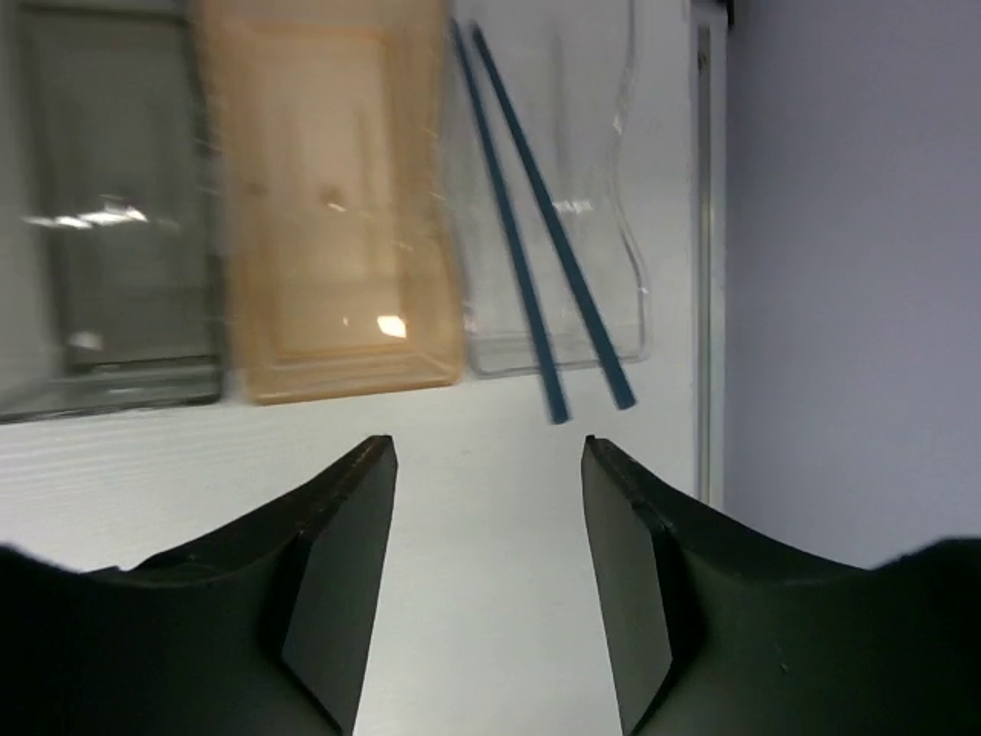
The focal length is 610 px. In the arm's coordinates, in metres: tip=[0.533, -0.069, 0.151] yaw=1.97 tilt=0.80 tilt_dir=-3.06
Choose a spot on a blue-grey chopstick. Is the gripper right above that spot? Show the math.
Blue-grey chopstick: pixel (537, 325)
Spot straight below the gripper: (394, 378)
Offset right in the image ≈ 0.073 m
Offset up in the image ≈ 0.024 m
Image right, in the arm's axes = (cos(yaw), sin(yaw)) = (cos(1.97), sin(1.97)) = (-0.389, 0.921)
Image up, in the arm's axes = (-sin(yaw), cos(yaw)) = (-0.921, -0.389)
Move = offset right × image right + offset up × image up = 0.073 × (-0.389, 0.921) + 0.024 × (-0.921, -0.389) = (-0.051, 0.058) m
Target = tip + move = (0.533, -0.069) + (-0.051, 0.058) = (0.482, -0.011) m
Length of the move = √((-0.051)² + 0.058²) = 0.077 m
Lined up (within 0.02 m)? 0.077 ≥ 0.02, so no
